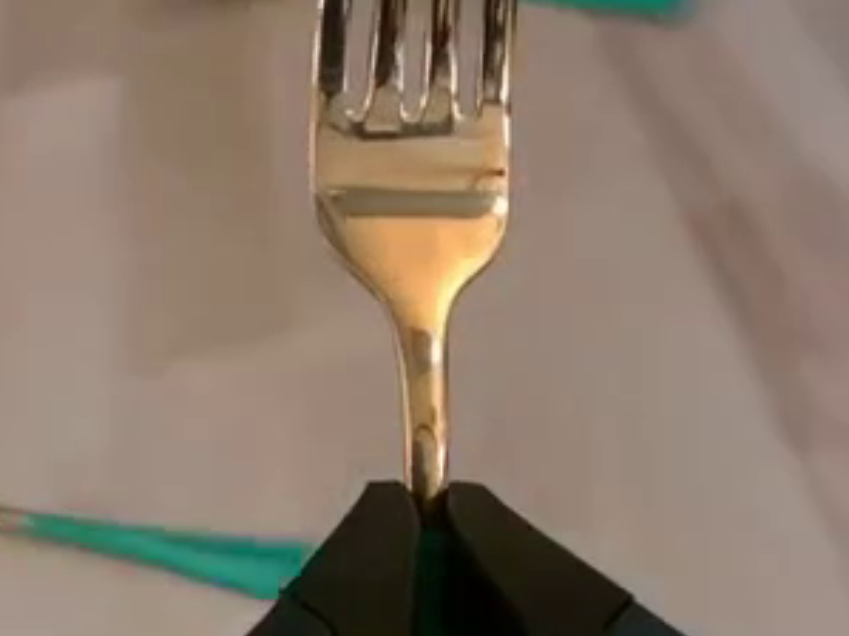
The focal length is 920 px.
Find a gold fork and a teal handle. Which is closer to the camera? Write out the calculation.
Gold fork: pixel (410, 157), depth: about 11.0 cm
Teal handle: pixel (239, 563), depth: about 19.5 cm
Comparison: 11.0 < 19.5
Closer to the camera: gold fork
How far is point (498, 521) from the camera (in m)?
0.094
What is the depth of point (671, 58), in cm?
23.9
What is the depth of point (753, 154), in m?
0.215
